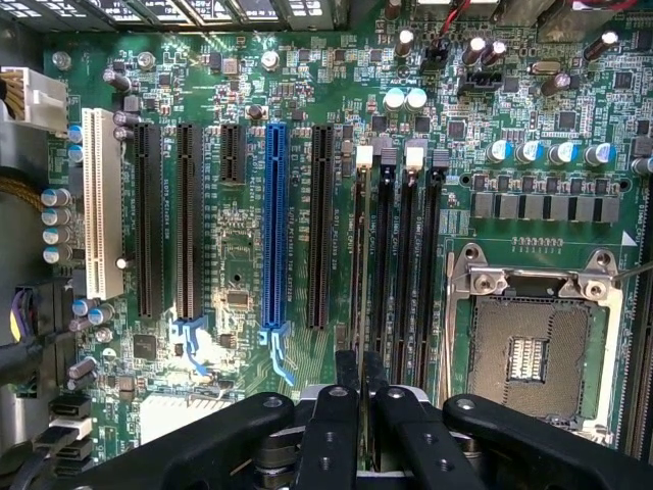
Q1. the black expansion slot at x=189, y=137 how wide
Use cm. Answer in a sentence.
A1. That'd be about 1.1 centimeters.

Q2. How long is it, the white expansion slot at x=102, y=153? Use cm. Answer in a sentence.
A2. It comes to about 8.4 centimeters.

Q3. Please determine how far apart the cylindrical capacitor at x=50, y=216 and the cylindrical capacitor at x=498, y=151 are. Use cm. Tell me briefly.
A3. Somewhere around 20.3 centimeters.

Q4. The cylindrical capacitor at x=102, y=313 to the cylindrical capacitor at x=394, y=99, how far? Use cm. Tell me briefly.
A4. Roughly 16.6 centimeters in a straight line.

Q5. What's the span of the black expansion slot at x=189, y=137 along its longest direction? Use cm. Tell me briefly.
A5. Around 8.7 centimeters, longest side.

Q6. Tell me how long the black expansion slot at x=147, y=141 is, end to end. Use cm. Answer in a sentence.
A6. I'd put the black expansion slot at x=147, y=141 at 8.8 centimeters.

